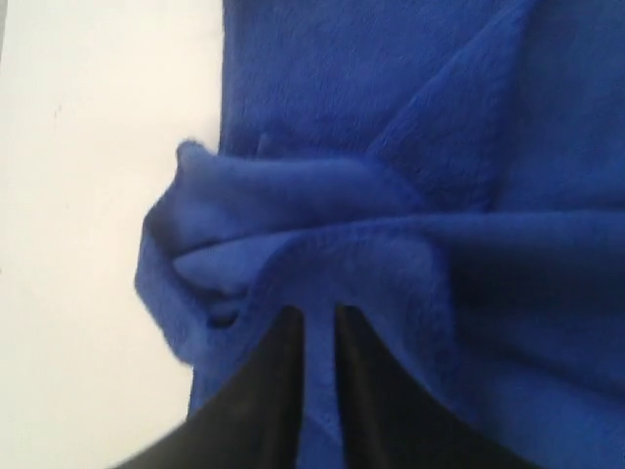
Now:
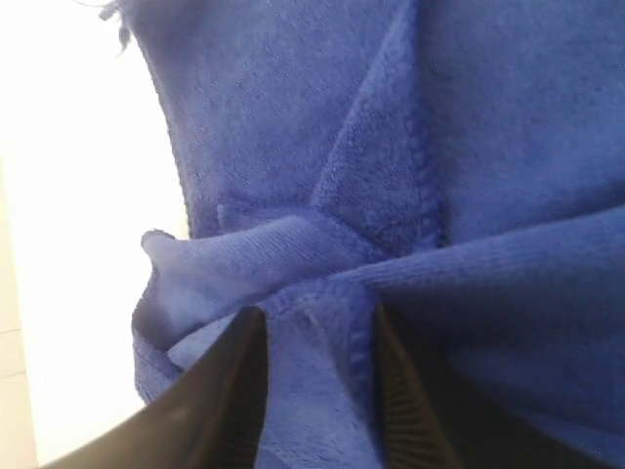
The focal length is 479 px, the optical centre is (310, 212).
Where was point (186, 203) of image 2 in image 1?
[223, 123]
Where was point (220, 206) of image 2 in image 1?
[263, 136]
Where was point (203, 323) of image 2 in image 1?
[220, 240]
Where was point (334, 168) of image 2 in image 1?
[402, 125]
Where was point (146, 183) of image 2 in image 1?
[183, 94]
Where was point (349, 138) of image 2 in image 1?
[427, 99]
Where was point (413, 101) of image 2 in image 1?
[501, 80]
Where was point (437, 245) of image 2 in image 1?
[485, 211]
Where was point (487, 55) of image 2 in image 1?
[579, 58]
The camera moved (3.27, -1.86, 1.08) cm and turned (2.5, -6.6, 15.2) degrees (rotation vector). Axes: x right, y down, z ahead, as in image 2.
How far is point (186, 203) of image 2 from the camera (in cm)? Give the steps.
Same point in image 1: (223, 123)
Lens distortion: small
Corrected for the turn = (223, 123) rotated by (-2.5, 6.6, -15.2) degrees = (262, 164)
Shift in x = 262 - 186 = 76 px
Pixels from centre = 262 - 310 = -48 px
Depth = (focal length * move right - pixels from centre * move ahead) / shift = (479 * 3.27 - (-48) * 1.08) / 76 = (1566.33 - (-51.84)) / 76 = 1618.17 / 76 = 21.3 cm
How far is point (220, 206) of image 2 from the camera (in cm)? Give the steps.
Same point in image 1: (263, 136)
Lens distortion: small
Corrected for the turn = (263, 136) rotated by (-2.5, 6.6, -15.2) degrees = (303, 165)
Shift in x = 303 - 220 = 83 px
Pixels from centre = 303 - 310 = -7 px
Depth = (focal length * move right - pixels from centre * move ahead) / shift = (479 * 3.27 - (-7) * 1.08) / 83 = (1566.33 - (-7.56)) / 83 = 1573.89 / 83 = 19.0 cm
